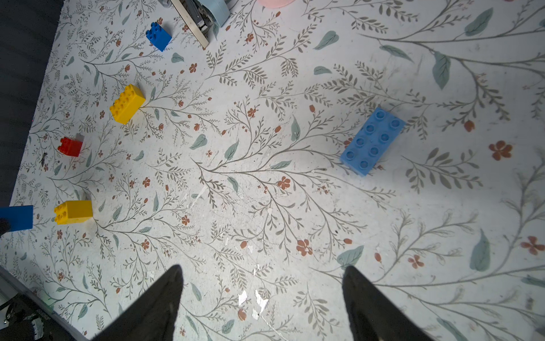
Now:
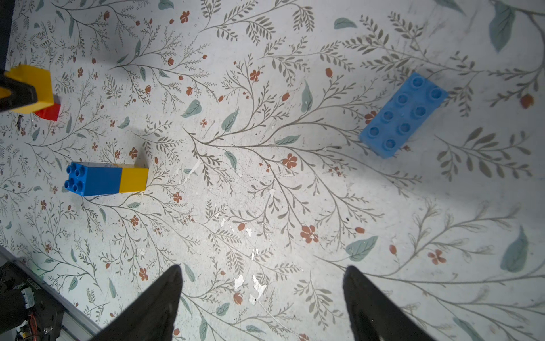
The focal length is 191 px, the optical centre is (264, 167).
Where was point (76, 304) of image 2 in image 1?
[84, 333]
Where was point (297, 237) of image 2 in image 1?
[293, 251]
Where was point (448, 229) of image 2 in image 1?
[422, 235]
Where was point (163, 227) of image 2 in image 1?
[172, 249]
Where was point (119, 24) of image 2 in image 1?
[137, 74]
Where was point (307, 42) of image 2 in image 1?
[293, 85]
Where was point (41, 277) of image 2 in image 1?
[52, 307]
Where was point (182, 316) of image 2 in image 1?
[188, 336]
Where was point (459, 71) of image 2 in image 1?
[414, 104]
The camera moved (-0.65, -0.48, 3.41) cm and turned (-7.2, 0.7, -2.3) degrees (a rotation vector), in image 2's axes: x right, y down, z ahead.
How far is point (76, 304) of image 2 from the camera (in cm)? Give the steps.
In image 1: (84, 333)
Lens distortion: small, but non-square pixels can throw off triangulation
Estimated depth ≈ 32.7 cm
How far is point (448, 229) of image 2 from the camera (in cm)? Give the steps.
In image 1: (422, 235)
Lens distortion: small
Corrected for the turn = (422, 235) rotated by (7.2, -0.7, 2.3) degrees = (410, 214)
Disparity in x = 410 - 448 = -38 px
Pixels from centre = 410 - 264 = 146 px
Depth = (focal length * move right - pixels from centre * move ahead) / disparity = (191 * (-0.65) - 146 * 3.41) / (-38) = (-124.15 - 497.86) / (-38) = -622.01 / (-38) = 16.4 cm
